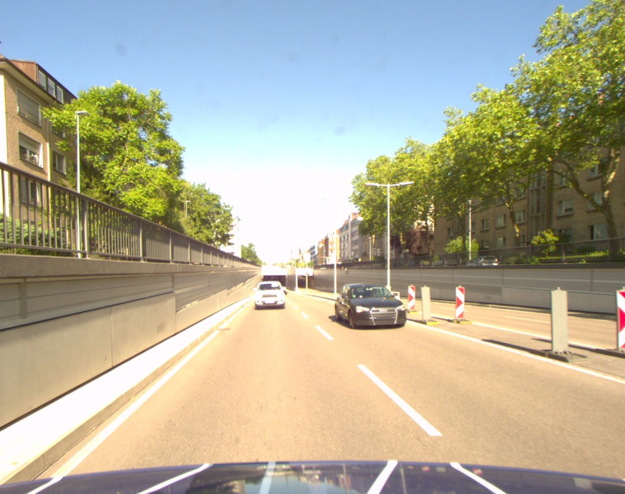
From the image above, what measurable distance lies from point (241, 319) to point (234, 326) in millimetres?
2629

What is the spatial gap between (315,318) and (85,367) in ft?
38.9

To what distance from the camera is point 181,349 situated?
26.6 feet

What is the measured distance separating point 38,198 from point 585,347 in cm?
1144

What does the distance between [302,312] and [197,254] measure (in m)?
7.55

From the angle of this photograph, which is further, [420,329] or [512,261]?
[512,261]

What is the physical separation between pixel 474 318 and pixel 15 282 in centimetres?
1625

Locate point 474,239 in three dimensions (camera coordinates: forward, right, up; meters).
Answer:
(51.59, 21.50, 0.72)

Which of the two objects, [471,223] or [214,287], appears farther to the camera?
[471,223]

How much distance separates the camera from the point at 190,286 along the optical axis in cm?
1132

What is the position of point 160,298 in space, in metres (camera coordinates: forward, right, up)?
(8.12, -3.68, -1.24)

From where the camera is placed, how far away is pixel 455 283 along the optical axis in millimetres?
28761

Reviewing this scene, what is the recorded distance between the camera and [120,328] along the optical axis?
18.9ft

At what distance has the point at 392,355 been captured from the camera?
26.1ft

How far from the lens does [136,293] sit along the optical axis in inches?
261

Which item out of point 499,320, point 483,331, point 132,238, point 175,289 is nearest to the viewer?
point 132,238

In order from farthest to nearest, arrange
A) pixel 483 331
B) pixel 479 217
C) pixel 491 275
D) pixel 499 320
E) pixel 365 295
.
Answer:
pixel 479 217 > pixel 491 275 > pixel 499 320 > pixel 365 295 > pixel 483 331

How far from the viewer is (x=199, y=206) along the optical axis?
4805 centimetres

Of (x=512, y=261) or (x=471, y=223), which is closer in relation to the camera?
(x=512, y=261)

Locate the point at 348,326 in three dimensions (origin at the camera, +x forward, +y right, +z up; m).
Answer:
(12.00, 1.13, -2.70)

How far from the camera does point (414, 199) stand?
50.0 metres

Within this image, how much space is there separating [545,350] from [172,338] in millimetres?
8837

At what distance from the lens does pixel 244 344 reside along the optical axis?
9.35 meters
